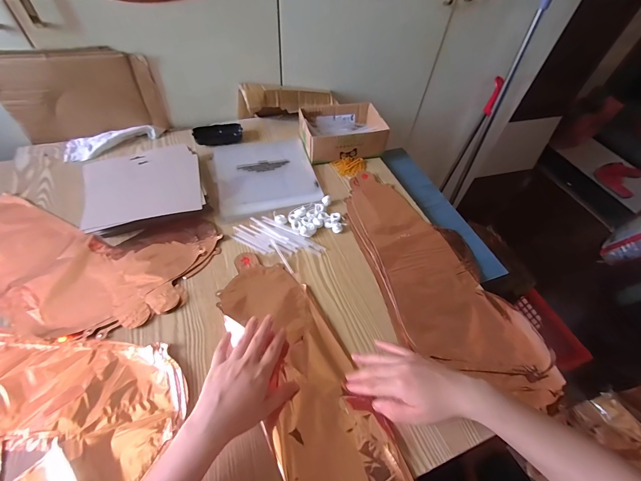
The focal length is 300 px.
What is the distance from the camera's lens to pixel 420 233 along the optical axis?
0.568 m

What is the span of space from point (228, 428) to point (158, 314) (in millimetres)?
220

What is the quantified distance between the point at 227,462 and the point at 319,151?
0.555m

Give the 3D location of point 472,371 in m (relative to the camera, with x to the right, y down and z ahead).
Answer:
(0.222, 0.191, 0.442)

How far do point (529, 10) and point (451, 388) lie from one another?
100.8 centimetres

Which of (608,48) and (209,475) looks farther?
(608,48)

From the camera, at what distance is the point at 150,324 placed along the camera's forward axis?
1.470 feet

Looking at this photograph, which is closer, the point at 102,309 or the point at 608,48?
the point at 102,309

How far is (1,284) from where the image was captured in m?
0.472

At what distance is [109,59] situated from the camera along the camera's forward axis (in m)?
0.585

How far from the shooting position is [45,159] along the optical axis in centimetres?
64.7

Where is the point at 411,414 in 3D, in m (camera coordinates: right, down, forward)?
(0.101, 0.193, 0.337)

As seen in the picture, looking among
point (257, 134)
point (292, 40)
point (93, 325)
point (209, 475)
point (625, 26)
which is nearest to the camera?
point (209, 475)

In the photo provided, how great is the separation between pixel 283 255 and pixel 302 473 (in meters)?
0.310

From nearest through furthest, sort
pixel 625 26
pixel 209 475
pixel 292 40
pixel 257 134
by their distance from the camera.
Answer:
pixel 209 475, pixel 257 134, pixel 292 40, pixel 625 26

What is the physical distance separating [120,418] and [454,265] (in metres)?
0.549

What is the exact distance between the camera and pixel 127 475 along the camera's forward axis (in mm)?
336

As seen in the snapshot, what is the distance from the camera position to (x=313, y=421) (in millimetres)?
385

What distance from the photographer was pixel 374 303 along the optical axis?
0.495 metres

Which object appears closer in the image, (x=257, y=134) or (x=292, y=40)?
(x=257, y=134)

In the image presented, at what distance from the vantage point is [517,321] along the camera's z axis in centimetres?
49.6

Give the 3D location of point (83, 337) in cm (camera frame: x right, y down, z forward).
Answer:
(-33.5, 13.7, 42.9)

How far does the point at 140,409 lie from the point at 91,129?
62.9 centimetres
